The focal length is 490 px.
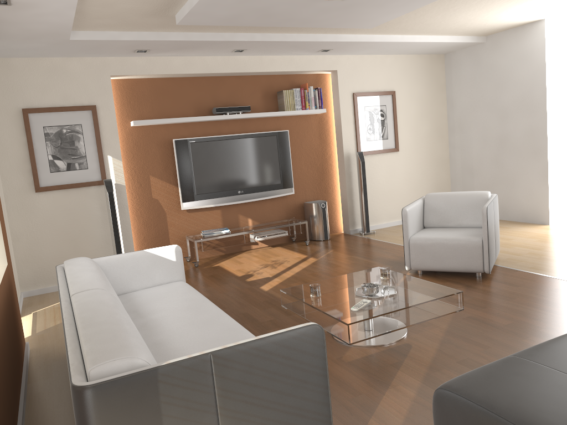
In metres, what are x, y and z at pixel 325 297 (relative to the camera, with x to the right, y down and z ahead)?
(0.28, 0.58, 3.33)

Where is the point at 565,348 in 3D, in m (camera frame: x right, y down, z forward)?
(1.24, 0.60, 2.16)

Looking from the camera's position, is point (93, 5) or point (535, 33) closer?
point (93, 5)

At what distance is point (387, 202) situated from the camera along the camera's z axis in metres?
7.33

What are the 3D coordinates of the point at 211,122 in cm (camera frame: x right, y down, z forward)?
(-92, -116, 631)

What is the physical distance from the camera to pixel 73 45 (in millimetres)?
4809

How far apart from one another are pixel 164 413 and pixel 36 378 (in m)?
2.02

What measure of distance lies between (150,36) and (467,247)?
365cm

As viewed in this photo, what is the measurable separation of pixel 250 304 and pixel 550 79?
4.80 m

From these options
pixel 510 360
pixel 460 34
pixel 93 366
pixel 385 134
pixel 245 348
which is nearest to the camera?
pixel 93 366

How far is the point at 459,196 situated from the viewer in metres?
4.98

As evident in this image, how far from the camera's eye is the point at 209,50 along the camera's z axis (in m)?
5.65

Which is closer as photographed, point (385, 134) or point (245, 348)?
point (245, 348)

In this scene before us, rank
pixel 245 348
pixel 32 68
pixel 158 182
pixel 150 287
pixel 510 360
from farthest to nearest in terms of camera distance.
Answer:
1. pixel 158 182
2. pixel 32 68
3. pixel 150 287
4. pixel 510 360
5. pixel 245 348

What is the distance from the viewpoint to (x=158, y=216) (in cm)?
610

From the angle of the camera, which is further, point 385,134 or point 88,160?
point 385,134

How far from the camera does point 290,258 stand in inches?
234

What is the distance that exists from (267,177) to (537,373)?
4.94 metres

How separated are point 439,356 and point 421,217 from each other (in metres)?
2.29

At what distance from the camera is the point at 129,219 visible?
5712mm

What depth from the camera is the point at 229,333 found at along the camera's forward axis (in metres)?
2.62

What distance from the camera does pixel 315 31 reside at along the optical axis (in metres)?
5.57

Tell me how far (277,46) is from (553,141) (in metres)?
3.73
